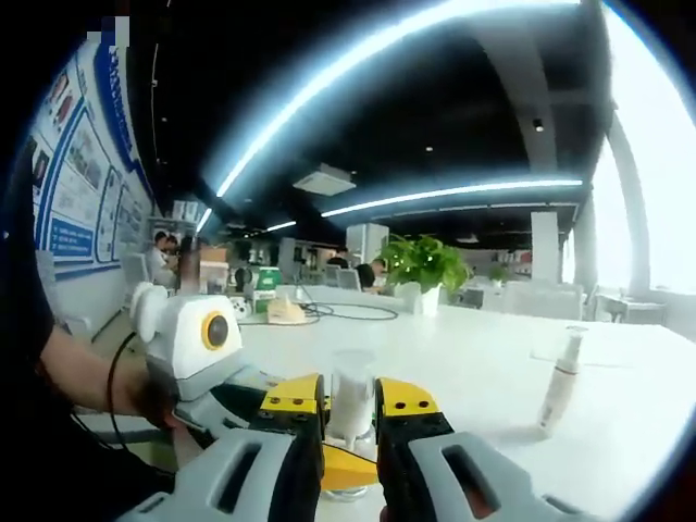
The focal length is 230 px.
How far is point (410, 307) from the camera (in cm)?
91.7
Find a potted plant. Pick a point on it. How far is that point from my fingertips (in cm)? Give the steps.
Where the fingertips would meet: pixel (377, 363), depth ≈ 12.8 cm
Potted plant: pixel (424, 265), depth ≈ 82.1 cm
Ahead = object depth − fingertip depth = 82.1 − 12.8 = 69.3 cm
Right of the fingertips ≈ 23.0 cm
Down from the fingertips ≈ -6.7 cm
Straight-line distance = √(ahead² + right² + down²) = √(69.3² + 23.0² + (-6.7)²) = 73.3 cm
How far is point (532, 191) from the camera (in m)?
3.270
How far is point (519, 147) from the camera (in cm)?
220.7
